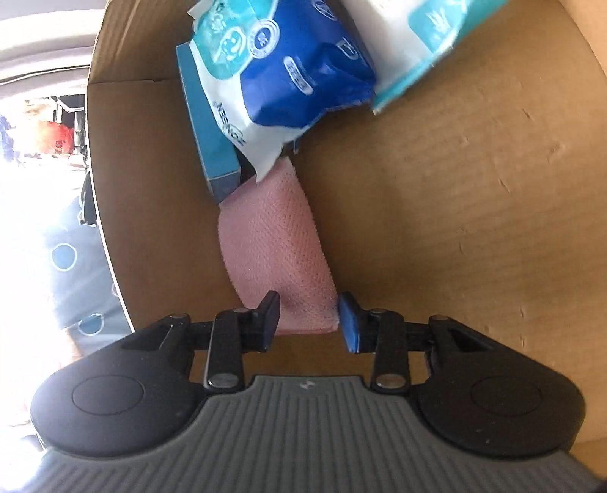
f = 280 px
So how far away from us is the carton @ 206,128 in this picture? 15.4cm
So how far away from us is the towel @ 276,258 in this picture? 15.9cm
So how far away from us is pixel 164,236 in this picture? 18.4cm
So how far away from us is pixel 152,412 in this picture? 4.3cm
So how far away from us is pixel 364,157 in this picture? 14.4cm
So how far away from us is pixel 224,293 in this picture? 20.3cm
